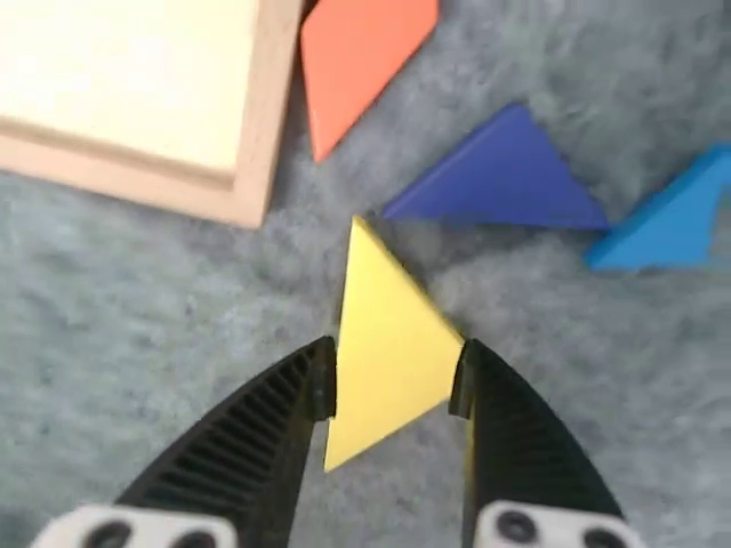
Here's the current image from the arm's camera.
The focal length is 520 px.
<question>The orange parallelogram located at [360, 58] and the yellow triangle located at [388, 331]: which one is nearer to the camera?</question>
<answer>The orange parallelogram</answer>
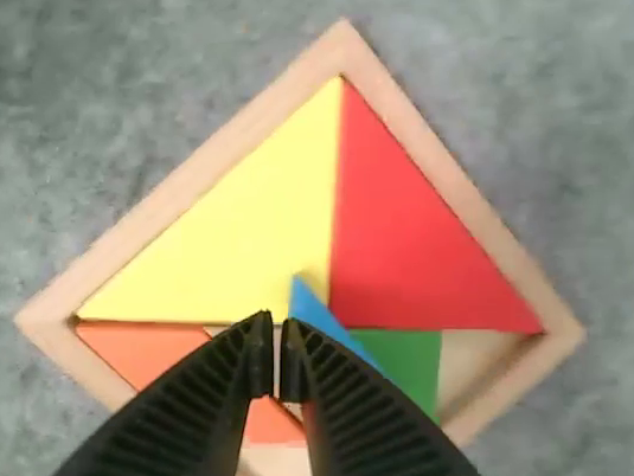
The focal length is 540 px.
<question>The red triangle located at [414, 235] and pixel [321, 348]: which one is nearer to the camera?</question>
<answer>Pixel [321, 348]</answer>
